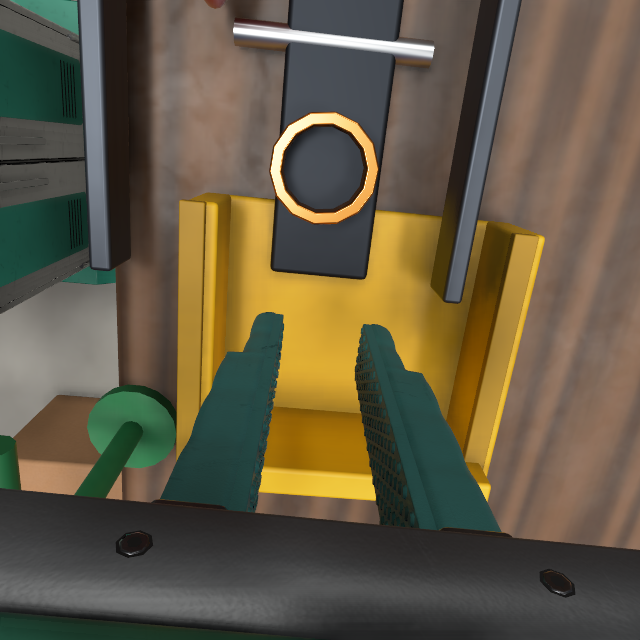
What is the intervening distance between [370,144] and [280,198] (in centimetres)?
6.5

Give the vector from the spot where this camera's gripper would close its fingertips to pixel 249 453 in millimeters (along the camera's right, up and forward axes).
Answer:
(-15, -19, -99)

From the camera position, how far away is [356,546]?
72mm

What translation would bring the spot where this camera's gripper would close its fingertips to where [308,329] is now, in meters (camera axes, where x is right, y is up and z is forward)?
(-0.009, 0.003, 0.169)

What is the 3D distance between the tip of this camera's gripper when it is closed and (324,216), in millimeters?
139

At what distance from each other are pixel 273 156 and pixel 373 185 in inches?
2.57

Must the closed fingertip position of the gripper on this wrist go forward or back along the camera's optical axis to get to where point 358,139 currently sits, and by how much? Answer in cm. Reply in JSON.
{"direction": "forward", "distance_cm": 10.1}

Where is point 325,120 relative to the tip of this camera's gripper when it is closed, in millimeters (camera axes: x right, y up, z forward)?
(3, 132, 97)

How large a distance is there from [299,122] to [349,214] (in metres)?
0.06

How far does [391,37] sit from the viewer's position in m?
0.31

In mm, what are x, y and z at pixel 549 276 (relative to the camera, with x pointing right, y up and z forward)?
(172, 33, 375)

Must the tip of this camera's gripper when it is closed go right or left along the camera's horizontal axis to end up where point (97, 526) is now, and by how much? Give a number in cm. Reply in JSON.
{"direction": "left", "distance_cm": 3.1}

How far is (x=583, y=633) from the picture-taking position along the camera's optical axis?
63mm

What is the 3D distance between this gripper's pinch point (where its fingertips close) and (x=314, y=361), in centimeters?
17.9

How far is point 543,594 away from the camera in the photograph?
0.07 meters

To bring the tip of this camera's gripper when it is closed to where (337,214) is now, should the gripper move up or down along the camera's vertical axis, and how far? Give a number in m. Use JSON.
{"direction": "up", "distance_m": 0.079}

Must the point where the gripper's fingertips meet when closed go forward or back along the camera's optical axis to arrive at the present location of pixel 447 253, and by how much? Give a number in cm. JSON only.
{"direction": "forward", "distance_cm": 11.4}

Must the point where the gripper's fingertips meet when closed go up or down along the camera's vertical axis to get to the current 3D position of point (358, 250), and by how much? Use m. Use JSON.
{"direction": "up", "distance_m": 0.059}

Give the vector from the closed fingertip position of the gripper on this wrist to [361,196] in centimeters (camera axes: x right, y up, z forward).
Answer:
(2.7, 9.0, 11.2)

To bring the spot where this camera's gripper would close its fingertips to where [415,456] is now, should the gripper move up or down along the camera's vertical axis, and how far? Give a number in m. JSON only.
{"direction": "down", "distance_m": 0.021}
